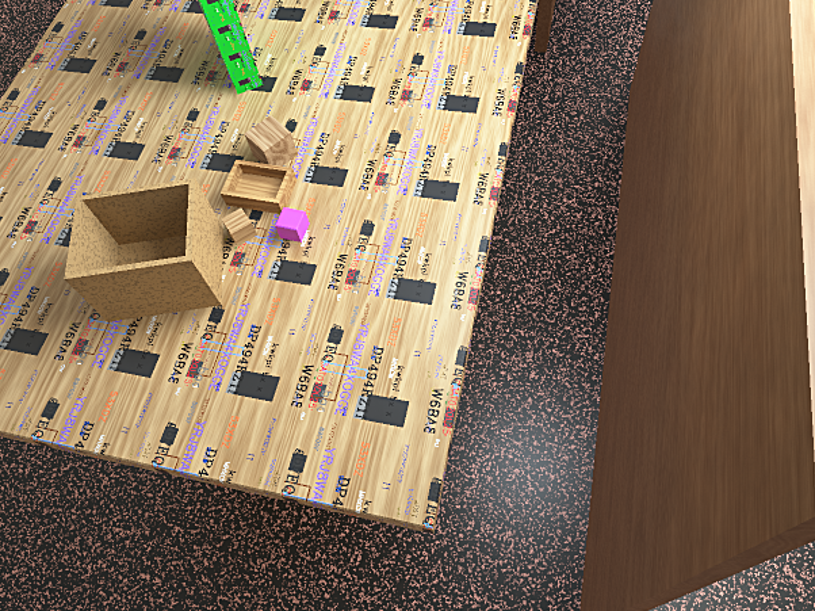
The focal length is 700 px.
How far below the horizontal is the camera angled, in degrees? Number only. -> 62
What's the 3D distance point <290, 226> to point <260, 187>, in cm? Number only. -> 11.0
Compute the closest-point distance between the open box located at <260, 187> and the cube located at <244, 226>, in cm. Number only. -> 2.0
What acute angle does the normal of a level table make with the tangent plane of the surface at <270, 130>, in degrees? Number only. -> 90
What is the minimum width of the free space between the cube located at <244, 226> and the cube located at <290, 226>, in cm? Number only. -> 3.4
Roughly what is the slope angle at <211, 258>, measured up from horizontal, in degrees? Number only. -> 90
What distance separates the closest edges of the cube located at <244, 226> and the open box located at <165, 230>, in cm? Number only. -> 0.7
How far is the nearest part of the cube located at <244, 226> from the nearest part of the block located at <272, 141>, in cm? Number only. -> 8.8
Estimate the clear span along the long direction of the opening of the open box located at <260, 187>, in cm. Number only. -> 7.5
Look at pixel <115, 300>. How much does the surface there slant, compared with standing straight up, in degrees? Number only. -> 0
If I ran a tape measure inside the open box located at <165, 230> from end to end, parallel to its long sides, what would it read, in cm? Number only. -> 14.0
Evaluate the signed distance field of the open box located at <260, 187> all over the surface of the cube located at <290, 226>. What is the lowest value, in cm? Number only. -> 1.3
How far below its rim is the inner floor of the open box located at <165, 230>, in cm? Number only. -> 10.7
